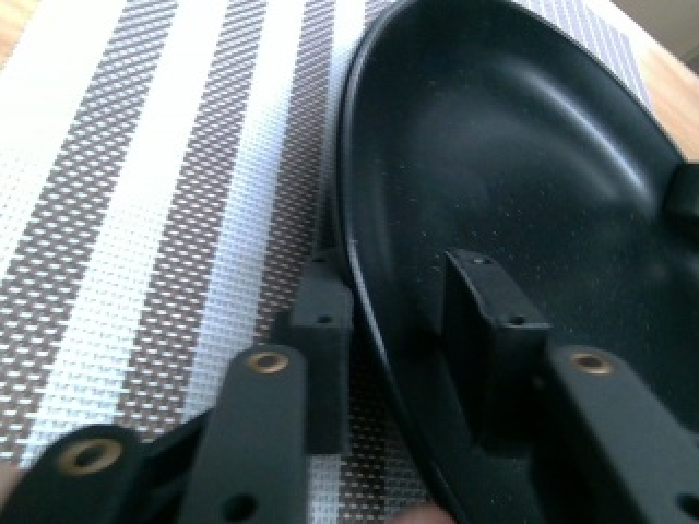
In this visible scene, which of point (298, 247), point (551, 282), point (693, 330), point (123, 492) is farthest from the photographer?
point (693, 330)

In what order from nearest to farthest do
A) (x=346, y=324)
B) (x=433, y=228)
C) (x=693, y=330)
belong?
(x=346, y=324) → (x=433, y=228) → (x=693, y=330)

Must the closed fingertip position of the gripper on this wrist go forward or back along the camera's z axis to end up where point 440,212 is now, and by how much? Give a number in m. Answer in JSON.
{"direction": "forward", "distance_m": 0.029}

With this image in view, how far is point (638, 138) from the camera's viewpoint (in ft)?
0.67

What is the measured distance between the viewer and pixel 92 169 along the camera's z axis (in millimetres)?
96

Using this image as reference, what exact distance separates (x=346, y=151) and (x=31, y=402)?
0.223ft

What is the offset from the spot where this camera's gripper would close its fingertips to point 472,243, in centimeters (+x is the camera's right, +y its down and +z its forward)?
(2.7, -1.3, 3.5)

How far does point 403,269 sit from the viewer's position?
112 millimetres

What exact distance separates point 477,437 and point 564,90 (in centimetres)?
16.6

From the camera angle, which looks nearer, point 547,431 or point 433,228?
point 547,431

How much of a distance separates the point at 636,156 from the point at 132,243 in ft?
0.68

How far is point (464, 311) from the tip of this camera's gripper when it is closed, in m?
0.03

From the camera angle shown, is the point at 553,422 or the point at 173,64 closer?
the point at 553,422

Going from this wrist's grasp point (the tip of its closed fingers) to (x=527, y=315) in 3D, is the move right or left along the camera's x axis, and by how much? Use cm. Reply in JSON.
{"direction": "right", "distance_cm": 1.7}

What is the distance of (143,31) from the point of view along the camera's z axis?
0.12m

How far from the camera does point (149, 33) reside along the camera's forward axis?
11.6 cm

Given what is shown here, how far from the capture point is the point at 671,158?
205mm

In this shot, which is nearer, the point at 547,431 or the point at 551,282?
the point at 547,431

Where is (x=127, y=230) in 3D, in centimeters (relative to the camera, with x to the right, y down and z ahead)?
(-4.4, -0.6, 9.5)

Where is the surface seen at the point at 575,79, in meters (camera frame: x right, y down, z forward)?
(0.093, -0.075, 0.192)

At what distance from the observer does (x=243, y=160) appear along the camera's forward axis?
117mm

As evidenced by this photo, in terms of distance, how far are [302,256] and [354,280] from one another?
0.112ft

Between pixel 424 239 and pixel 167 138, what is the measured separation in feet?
0.23

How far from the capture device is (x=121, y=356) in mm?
86

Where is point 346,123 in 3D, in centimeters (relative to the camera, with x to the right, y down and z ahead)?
(-0.1, -2.7, 9.2)

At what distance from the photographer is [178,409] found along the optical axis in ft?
0.29

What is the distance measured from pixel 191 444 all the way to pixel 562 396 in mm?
51
